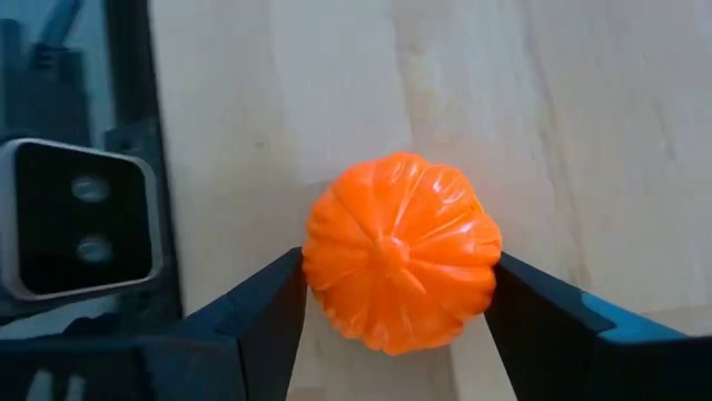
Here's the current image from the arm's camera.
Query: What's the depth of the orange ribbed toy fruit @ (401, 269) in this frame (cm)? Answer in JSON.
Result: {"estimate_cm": 8.7}
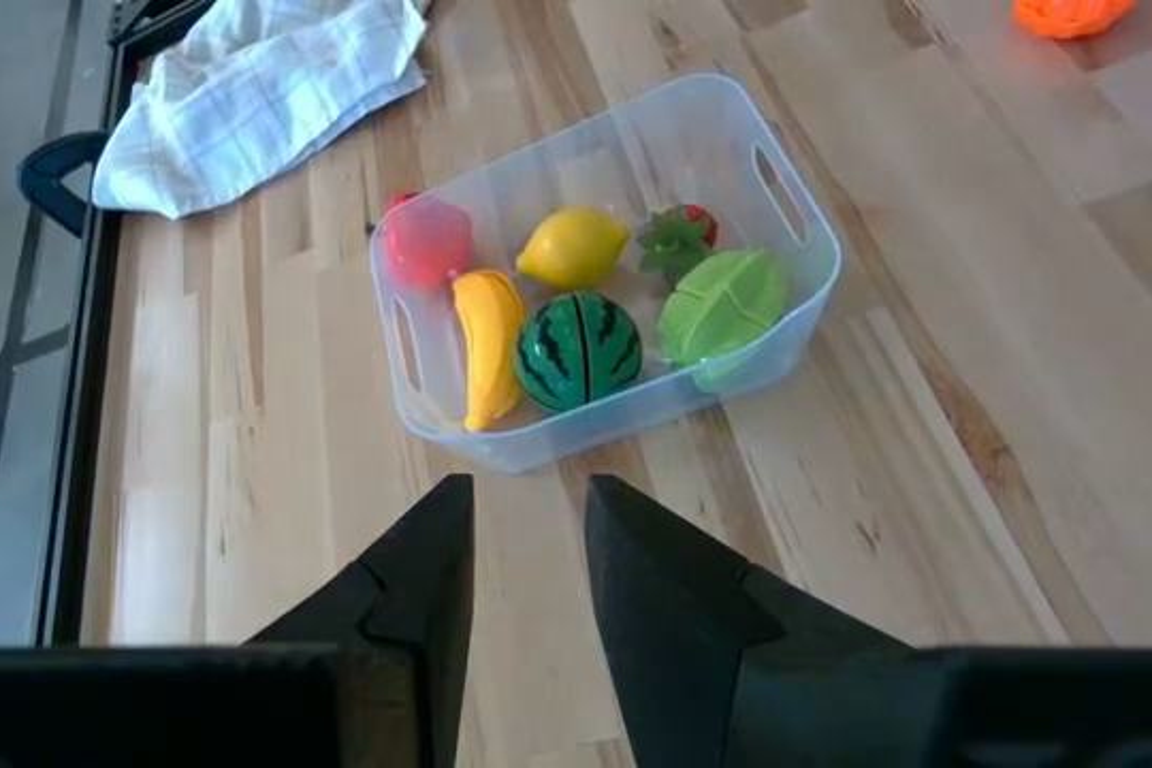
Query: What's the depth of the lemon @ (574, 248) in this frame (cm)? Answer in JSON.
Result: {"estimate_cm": 35.8}
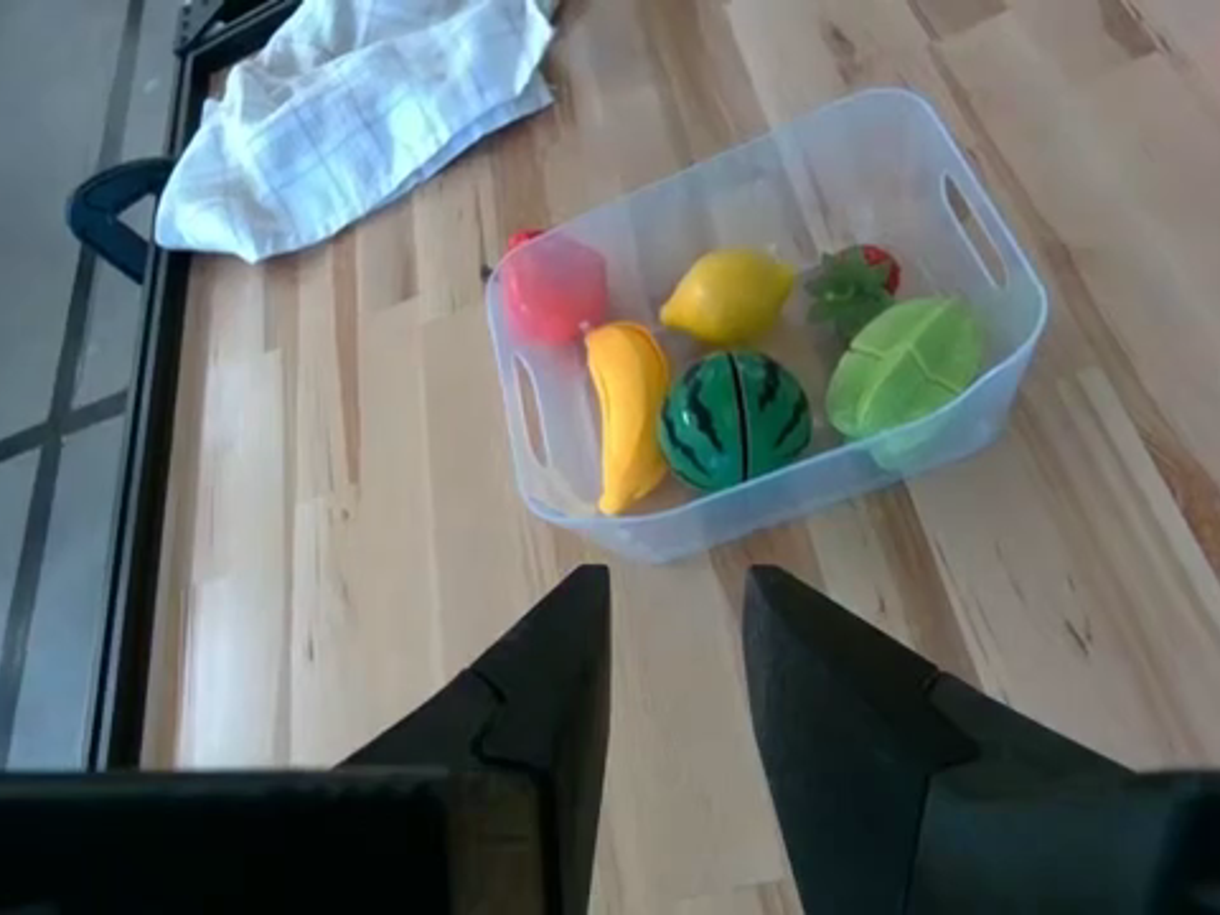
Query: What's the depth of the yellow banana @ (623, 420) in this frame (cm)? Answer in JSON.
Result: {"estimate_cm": 35.2}
